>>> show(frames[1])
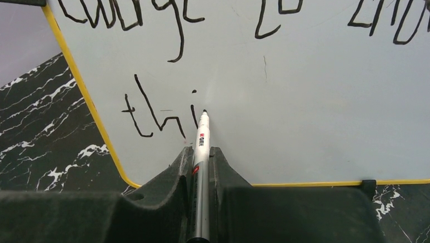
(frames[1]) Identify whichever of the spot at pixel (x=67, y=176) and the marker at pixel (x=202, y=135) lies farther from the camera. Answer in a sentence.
That would be the spot at pixel (x=67, y=176).
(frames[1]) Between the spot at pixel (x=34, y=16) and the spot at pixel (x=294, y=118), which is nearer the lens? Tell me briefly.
the spot at pixel (x=294, y=118)
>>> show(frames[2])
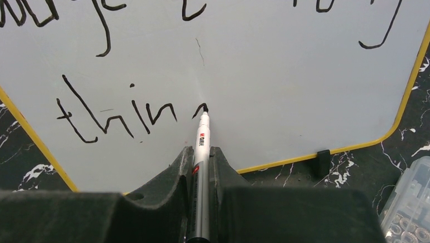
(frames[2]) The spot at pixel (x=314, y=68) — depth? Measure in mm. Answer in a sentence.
The depth is 198 millimeters.
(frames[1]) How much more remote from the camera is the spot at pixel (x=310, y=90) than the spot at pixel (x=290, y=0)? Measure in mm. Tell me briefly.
Something like 33 millimeters.
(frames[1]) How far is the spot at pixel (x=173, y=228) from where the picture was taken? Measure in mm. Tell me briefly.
51 millimeters from the camera.
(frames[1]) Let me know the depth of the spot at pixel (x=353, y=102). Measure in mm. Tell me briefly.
197 millimeters or so.
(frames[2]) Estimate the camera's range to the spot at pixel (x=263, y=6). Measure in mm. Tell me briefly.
Looks like 168 millimeters.
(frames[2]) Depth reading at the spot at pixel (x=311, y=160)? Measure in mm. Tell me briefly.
Roughly 283 millimeters.
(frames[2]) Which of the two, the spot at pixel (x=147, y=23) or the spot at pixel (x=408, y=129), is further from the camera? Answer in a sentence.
That would be the spot at pixel (x=408, y=129).
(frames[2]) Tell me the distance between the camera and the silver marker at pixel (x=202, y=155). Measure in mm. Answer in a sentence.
It's roughly 137 millimeters from the lens.
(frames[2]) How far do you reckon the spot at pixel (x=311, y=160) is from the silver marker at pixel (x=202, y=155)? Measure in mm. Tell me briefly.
Looks like 192 millimeters.
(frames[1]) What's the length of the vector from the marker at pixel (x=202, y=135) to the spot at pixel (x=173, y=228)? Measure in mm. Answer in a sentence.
The distance is about 122 millimeters.
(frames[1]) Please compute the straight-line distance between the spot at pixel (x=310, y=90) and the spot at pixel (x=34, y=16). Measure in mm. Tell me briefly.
roughly 515 millimeters
